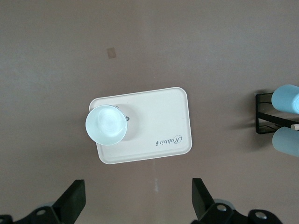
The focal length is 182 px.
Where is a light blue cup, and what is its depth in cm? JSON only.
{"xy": [285, 97], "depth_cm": 45.2}
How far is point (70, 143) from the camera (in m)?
0.592
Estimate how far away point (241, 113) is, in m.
0.584
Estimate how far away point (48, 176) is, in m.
0.610
